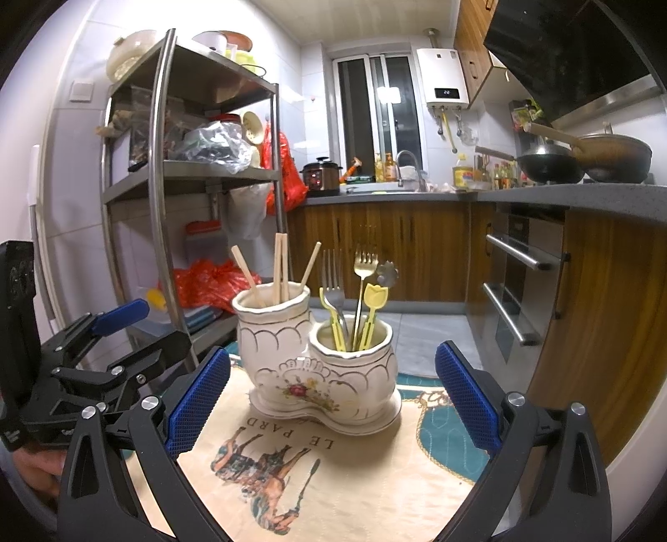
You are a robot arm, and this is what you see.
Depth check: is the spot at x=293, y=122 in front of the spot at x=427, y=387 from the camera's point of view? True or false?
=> false
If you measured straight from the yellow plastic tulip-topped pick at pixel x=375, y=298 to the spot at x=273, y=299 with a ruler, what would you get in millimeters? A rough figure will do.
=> 117 mm
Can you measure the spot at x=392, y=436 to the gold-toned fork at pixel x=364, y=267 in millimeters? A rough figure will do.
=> 197 mm
